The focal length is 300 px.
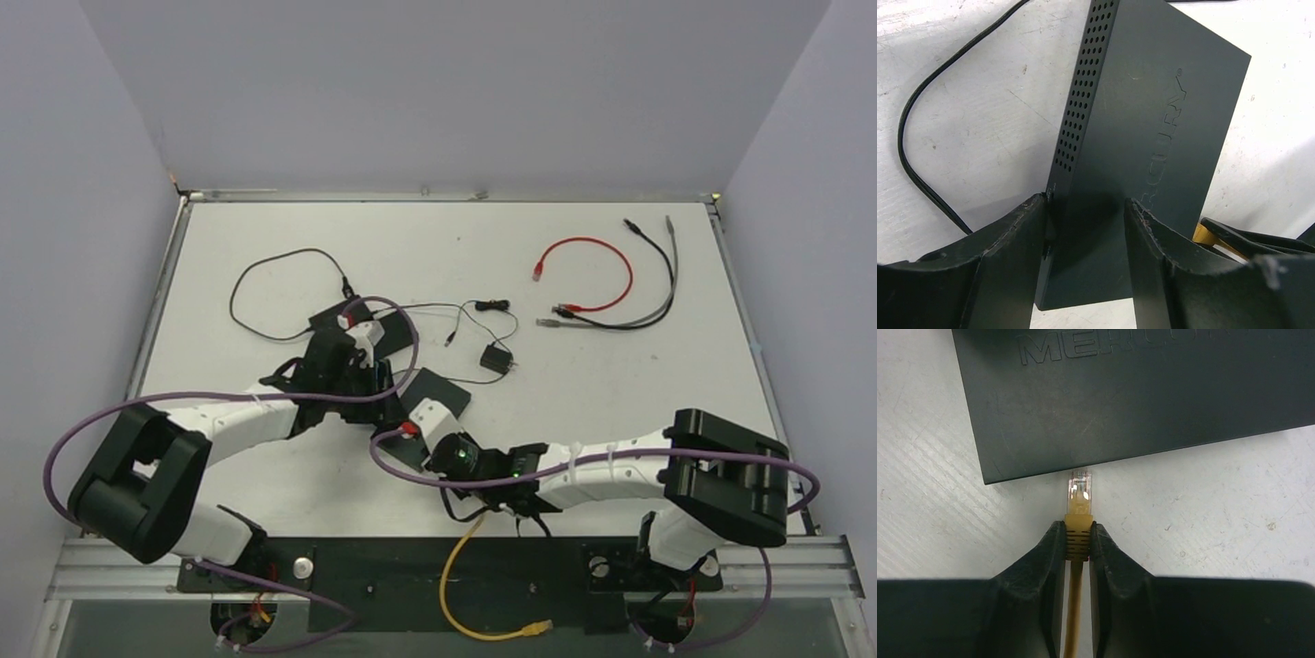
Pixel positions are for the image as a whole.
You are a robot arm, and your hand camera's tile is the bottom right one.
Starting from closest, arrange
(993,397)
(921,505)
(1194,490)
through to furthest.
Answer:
(993,397), (921,505), (1194,490)

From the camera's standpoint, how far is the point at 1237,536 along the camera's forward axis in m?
0.168

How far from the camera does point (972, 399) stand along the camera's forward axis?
0.115m

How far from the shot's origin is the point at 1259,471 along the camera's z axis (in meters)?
0.167

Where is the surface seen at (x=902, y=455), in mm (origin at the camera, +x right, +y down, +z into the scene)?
(-91, -18, 135)

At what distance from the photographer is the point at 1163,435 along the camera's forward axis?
130 mm

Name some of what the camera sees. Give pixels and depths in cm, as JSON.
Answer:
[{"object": "counter", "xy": [898, 501], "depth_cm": 13.6}, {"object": "switch", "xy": [1137, 398], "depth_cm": 12.7}]

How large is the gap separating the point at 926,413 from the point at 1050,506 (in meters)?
0.073

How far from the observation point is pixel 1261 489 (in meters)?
0.168

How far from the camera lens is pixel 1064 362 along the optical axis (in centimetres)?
12.0

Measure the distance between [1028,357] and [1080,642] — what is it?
0.465 feet

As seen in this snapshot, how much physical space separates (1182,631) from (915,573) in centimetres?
14.9

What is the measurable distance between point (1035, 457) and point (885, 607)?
0.095 meters

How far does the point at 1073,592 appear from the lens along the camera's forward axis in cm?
13.6

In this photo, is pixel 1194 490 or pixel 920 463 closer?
pixel 920 463

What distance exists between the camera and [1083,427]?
0.407 feet

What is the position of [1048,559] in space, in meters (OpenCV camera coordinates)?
(-0.015, 0.021, 0.095)

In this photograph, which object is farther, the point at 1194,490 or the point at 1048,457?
the point at 1194,490
